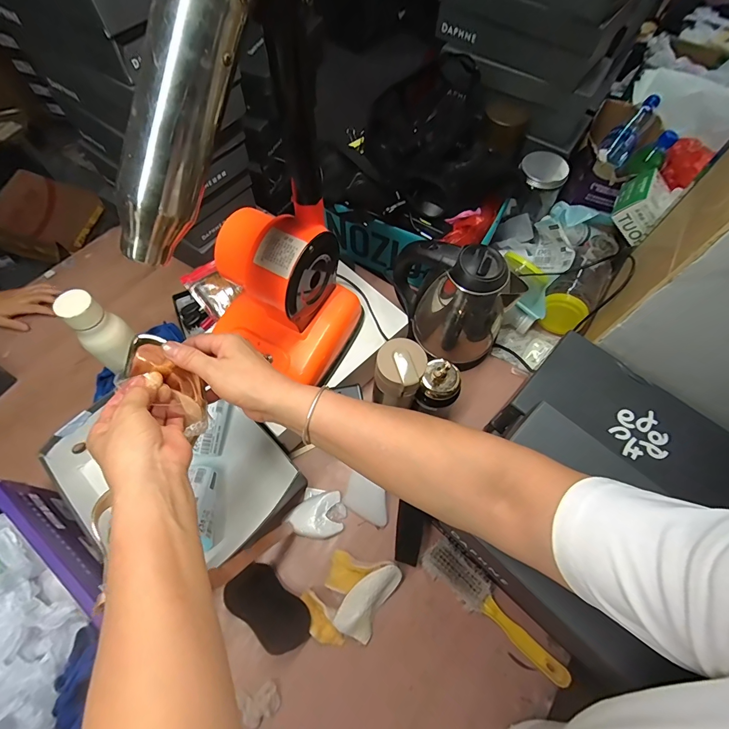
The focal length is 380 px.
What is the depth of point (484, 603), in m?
0.52
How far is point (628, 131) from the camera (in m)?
0.79
